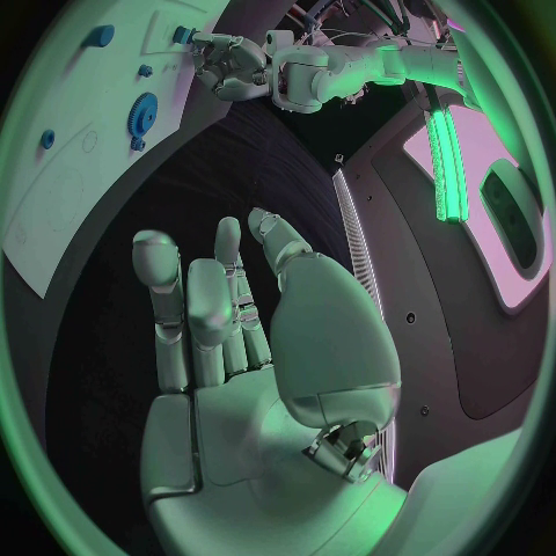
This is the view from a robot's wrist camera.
What's the camera depth reading for the spot at pixel column 301, row 222?
Answer:
129 cm.
How much greater is the camera distance to the spot at pixel column 331, row 115 than to the spot at pixel column 382, row 207?
Answer:
41 cm.
Range to the spot at pixel column 282, row 172?
Answer:
140 cm.
Tell me: the spot at pixel column 353, row 143 or the spot at pixel column 379, row 189, which is nearer the camera?
Answer:
The spot at pixel column 379, row 189.
Looking at this photo, what's the depth of the spot at pixel column 221, row 177?
Answer:
88 cm.
Please give distance of the spot at pixel column 382, row 207 from the spot at pixel column 301, row 222.
Answer:
112 cm.
